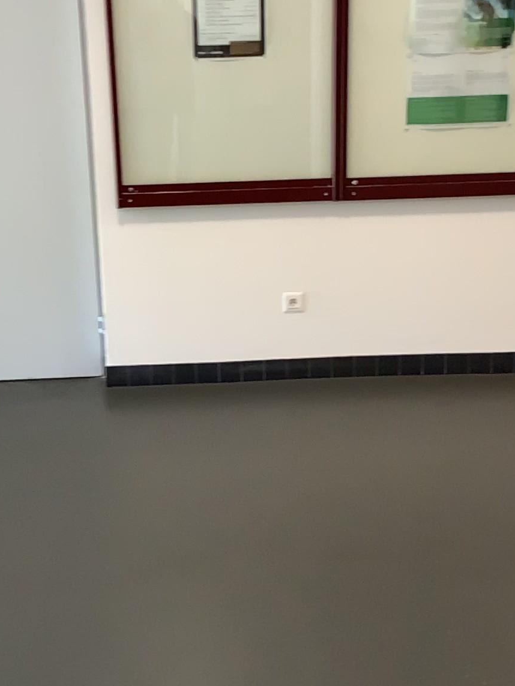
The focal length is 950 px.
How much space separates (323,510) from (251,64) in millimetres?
1745

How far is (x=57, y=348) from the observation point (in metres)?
4.19

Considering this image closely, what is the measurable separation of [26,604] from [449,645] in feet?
3.68

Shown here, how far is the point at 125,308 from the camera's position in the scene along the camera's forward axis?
4029mm

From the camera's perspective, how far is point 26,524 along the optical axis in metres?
3.06

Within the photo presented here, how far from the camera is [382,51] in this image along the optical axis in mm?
3725

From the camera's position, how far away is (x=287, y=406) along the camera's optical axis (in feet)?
12.8

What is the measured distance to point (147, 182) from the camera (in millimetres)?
3832

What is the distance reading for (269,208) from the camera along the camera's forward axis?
393cm

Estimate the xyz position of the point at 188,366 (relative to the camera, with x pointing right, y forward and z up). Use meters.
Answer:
(-0.30, 4.16, -0.10)

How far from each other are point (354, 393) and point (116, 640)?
1.78 m

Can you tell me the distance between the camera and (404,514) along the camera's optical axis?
3.10 meters

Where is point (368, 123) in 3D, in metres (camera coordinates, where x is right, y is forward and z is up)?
(0.45, 3.83, 0.89)

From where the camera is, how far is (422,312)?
414 cm

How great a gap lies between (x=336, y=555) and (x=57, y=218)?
1.92 metres

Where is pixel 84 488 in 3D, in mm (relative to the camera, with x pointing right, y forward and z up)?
(-589, 3282, -491)
